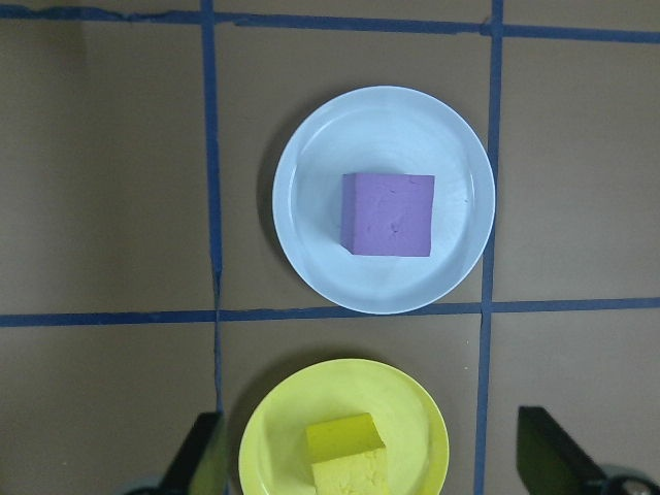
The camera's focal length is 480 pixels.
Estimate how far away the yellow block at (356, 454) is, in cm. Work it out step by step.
Physical span ≈ 6.1 cm
Edge pixels: (311, 458), (385, 453)
Span in the image = sqrt((385 - 311)^2 + (458 - 453)^2) = 74 px
Depth = focal length * physical span / span in the image = 480 * 6.1 / 74 = 39.6 cm
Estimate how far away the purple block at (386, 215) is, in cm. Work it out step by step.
Physical span ≈ 6.1 cm
Edge pixels: (385, 255), (388, 174)
Span in the image = sqrt((388 - 385)^2 + (255 - 174)^2) = 81 px
Depth = focal length * physical span / span in the image = 480 * 6.1 / 81 = 36.1 cm
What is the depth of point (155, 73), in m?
0.388
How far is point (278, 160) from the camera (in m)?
0.407
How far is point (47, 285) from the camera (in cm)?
40.3
